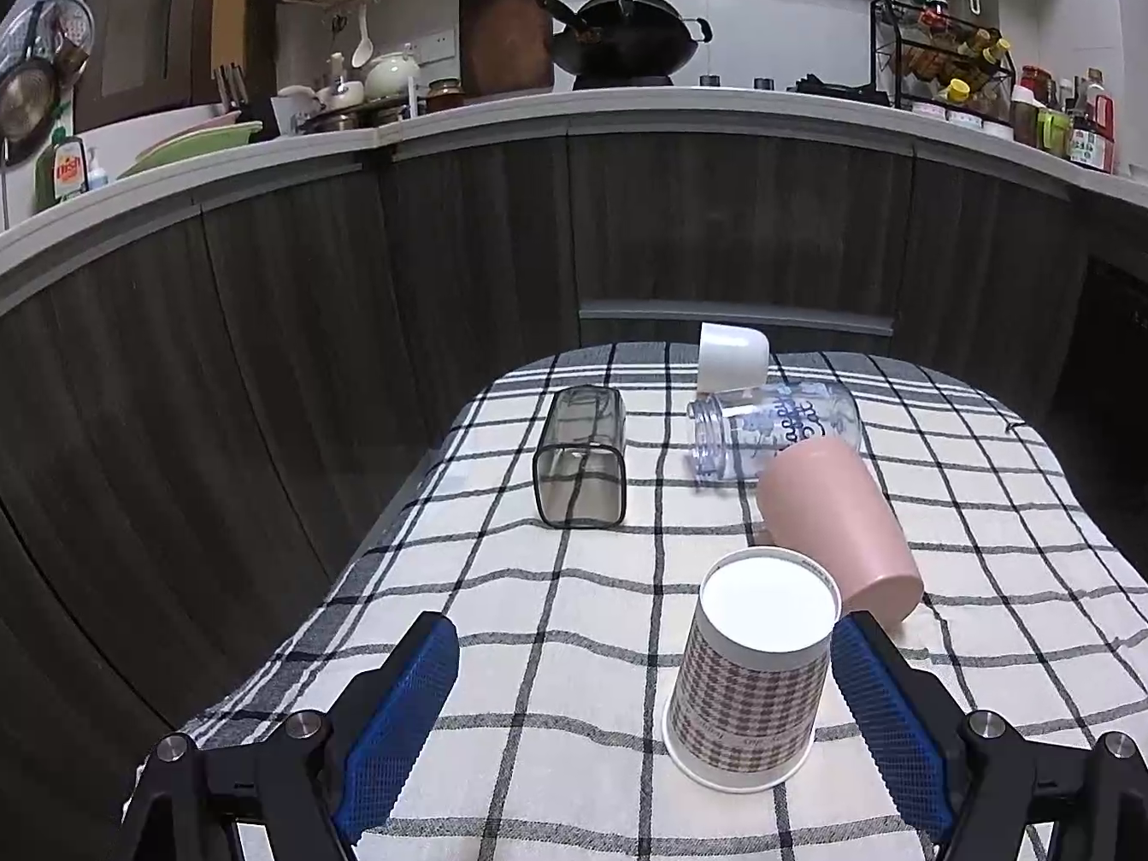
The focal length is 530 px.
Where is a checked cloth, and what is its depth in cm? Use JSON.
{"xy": [1033, 581], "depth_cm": 29.2}
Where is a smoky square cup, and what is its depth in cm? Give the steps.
Position in the image: (580, 457)
Endpoints: (579, 385), (579, 527)
Size in the image = 527 − 385 = 142 px
True size ≈ 10.5 cm
Depth = focal length × true size / size in the image = 530 × 10.5 / 142 = 39.2 cm
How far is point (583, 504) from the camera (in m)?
0.367
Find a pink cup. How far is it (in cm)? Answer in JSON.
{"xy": [840, 527], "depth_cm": 26.4}
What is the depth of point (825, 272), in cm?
84.8
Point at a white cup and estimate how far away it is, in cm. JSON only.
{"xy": [731, 358], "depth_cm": 46.7}
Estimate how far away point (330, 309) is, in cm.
75.1
